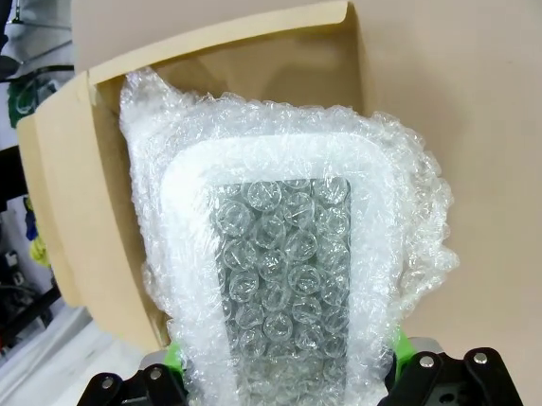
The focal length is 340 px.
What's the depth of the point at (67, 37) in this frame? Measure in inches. It's about 49.9 inches away.
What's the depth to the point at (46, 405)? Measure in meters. 0.938 meters or so.
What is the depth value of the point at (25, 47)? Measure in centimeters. Maybe 134.7 centimeters.
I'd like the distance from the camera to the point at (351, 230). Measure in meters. Maybe 0.093 meters.
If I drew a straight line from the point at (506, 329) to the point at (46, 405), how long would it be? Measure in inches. Looks like 56.1 inches.
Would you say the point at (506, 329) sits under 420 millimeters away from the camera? yes
